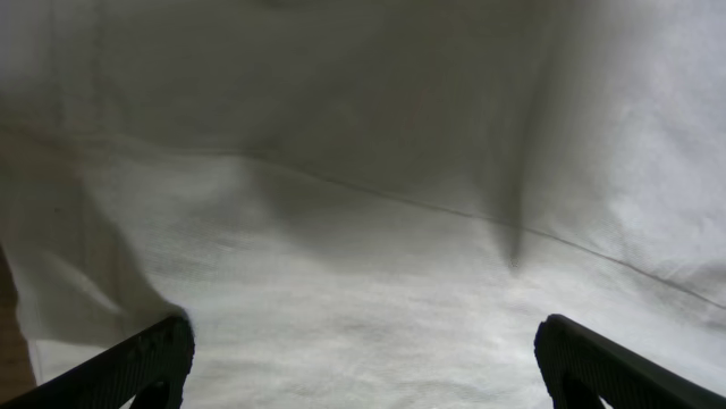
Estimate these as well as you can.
In this picture, how far from the camera is point x=356, y=357 in inches?
It's about 4.6 inches away.
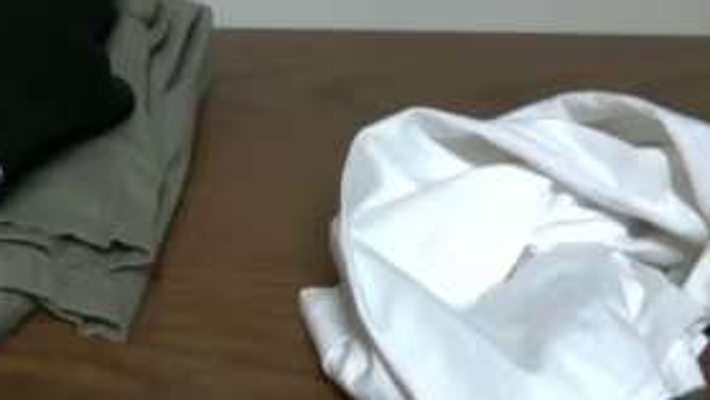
In this picture, how far from the camera is point x=505, y=228 in inches?
It's about 13.8 inches away.
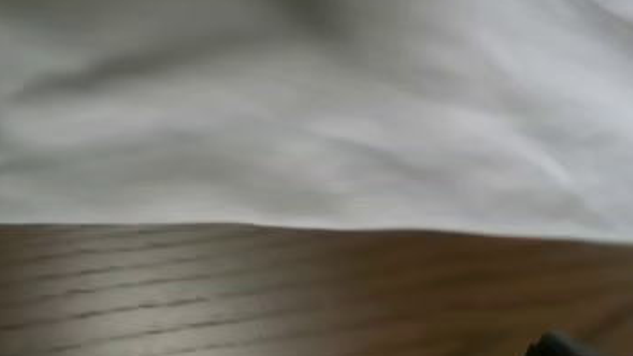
In this picture, how far from the camera is point x=560, y=232 in inches?
It's about 8.0 inches away.
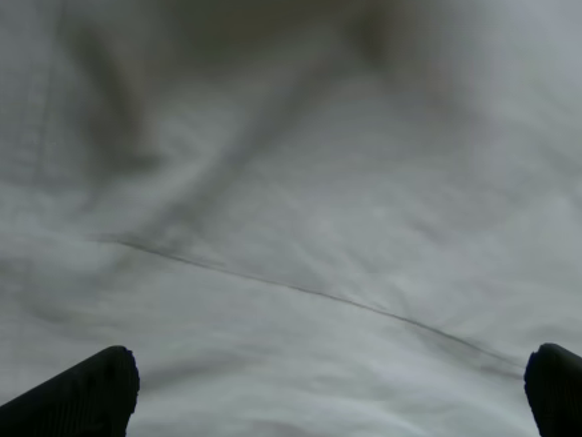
In this picture, how far from the camera is point x=294, y=247 in inches?
It's about 6.8 inches away.
